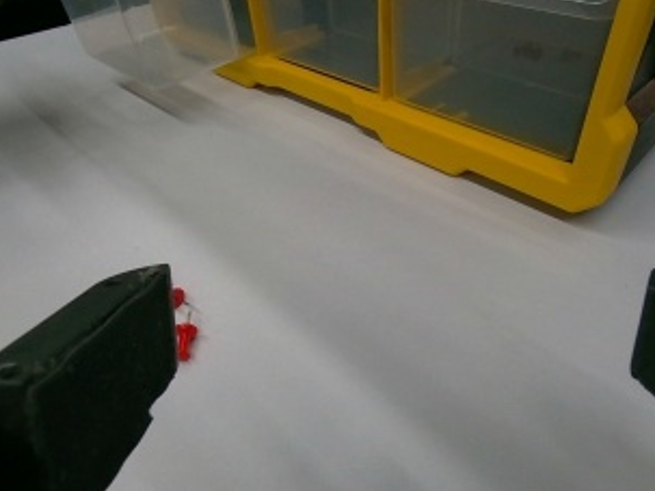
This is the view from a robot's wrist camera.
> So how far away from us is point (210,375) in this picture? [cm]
The camera is 18.0 cm from point (210,375).
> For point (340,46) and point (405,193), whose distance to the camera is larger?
Point (340,46) is deeper.
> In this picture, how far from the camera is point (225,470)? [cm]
Looks like 15.3 cm.
